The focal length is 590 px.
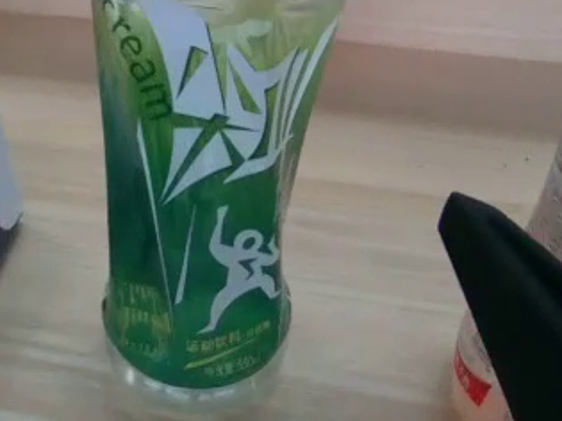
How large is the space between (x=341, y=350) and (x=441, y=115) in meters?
0.23

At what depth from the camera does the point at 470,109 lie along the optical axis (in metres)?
0.45

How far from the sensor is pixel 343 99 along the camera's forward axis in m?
0.45

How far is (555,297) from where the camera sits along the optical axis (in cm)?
10.4

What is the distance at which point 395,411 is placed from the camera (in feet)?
0.81

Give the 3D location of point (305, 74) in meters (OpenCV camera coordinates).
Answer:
(0.005, -0.033, 0.147)

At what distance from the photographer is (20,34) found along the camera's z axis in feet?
1.65

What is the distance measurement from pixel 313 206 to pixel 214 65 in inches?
8.59

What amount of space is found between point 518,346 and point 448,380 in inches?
6.49

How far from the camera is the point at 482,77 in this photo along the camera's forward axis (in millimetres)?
497

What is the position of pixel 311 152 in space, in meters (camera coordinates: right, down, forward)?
(0.018, -0.037, 0.390)

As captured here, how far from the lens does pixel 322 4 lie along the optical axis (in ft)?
0.45

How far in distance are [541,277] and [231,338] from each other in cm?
10.4

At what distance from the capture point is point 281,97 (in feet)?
0.47

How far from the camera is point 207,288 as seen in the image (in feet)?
0.57

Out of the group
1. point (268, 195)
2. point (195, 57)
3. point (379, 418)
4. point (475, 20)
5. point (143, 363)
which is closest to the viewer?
point (195, 57)

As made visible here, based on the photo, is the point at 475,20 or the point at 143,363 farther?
the point at 475,20

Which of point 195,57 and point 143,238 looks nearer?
point 195,57

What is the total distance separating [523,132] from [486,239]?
0.34 meters

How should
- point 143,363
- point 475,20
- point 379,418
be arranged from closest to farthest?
point 143,363
point 379,418
point 475,20

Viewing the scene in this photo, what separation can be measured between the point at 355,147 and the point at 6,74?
28.1cm

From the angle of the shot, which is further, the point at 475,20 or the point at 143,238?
the point at 475,20

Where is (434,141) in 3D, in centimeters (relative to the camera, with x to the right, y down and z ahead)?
(9.9, -4.5, 41.3)
